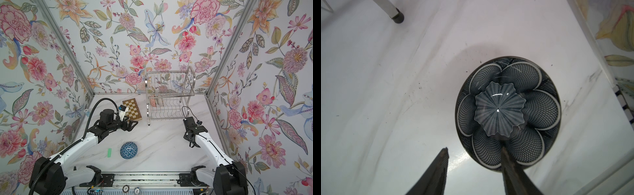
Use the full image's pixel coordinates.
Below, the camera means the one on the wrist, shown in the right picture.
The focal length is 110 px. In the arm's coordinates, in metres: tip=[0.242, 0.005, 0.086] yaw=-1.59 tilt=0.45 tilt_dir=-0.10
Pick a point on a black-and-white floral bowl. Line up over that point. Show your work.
Black-and-white floral bowl: pixel (507, 111)
Where the gripper would land: (471, 140)
Error right in the image ~ 0.056 m
Error up in the image ~ 0.021 m
Image right, in the arm's axes = (cos(yaw), sin(yaw)) = (cos(-1.59), sin(-1.59)) = (-0.019, -1.000)
Image up, in the arm's axes = (-sin(yaw), cos(yaw)) = (1.000, -0.019)
Move = error right * image right + error up * image up = 0.056 * (-0.019, -1.000) + 0.021 * (1.000, -0.019) = (0.020, -0.056) m
Goal = tip + move = (0.242, 0.005) + (0.020, -0.056) = (0.262, -0.051) m
Length of the move = sqrt(0.020**2 + (-0.056)**2) = 0.059 m
Lined up already (within 0.02 m)? 0.059 >= 0.02, so no
